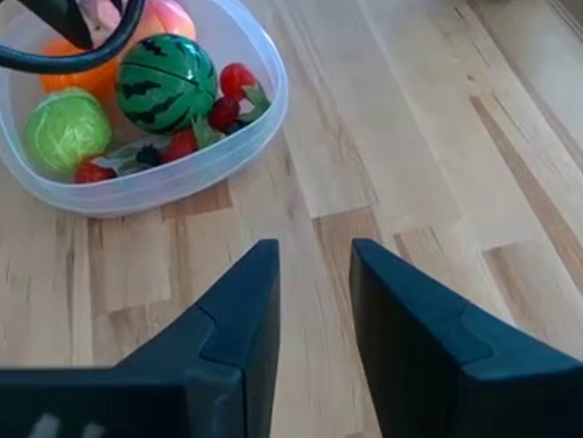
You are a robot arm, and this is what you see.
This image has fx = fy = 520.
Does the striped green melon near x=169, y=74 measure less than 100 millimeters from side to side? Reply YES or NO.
YES
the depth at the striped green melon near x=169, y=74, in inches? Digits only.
11
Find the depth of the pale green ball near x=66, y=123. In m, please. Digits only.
0.30
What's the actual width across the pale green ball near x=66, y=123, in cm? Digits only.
5
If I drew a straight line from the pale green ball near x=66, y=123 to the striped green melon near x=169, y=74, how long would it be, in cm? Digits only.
7
